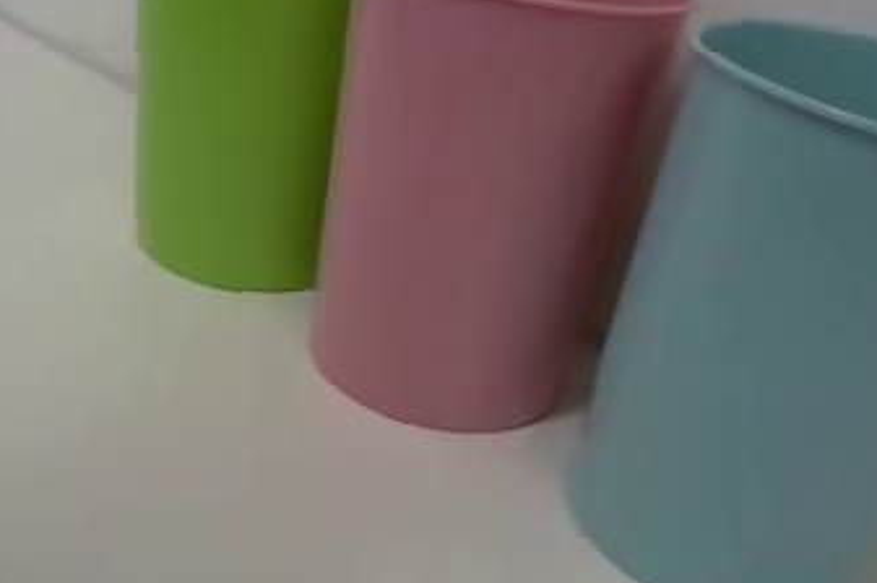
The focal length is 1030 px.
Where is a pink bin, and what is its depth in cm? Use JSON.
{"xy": [485, 128], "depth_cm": 44.5}
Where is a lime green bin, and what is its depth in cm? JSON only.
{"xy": [243, 16], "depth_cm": 53.3}
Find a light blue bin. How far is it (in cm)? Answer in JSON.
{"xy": [808, 290], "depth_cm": 36.5}
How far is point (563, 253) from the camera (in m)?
0.490
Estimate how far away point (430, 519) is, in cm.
47.5
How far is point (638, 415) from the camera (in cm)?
43.9
